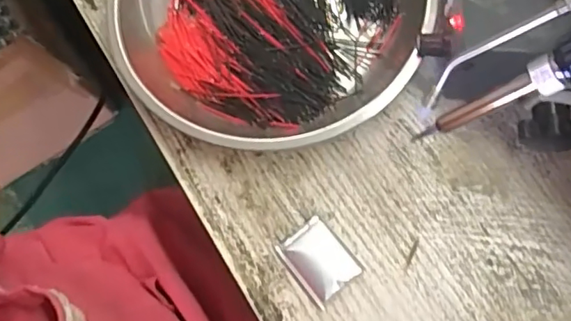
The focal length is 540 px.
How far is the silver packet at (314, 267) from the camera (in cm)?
29.2
